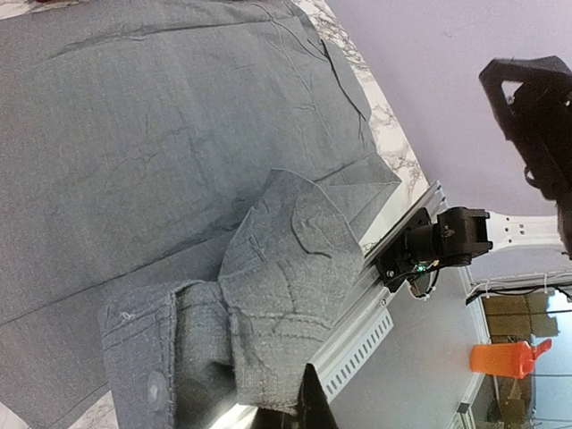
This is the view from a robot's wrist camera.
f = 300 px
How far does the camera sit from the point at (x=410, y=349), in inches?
Seen from the camera, the point at (x=410, y=349) lies at a depth of 18.5 in.
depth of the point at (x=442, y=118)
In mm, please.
The z-distance from the camera to the point at (x=442, y=118) is 553 mm.
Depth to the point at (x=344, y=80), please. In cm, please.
The point at (x=344, y=80) has a depth from the camera of 48.1 cm.
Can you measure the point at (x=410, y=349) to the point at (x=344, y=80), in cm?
Straight-line distance, the point at (x=410, y=349) to the point at (x=344, y=80): 48.4 cm.
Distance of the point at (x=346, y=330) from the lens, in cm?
Along the camera's viewing axis, the point at (x=346, y=330) is 39.2 cm out.
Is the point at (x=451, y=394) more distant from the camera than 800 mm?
no
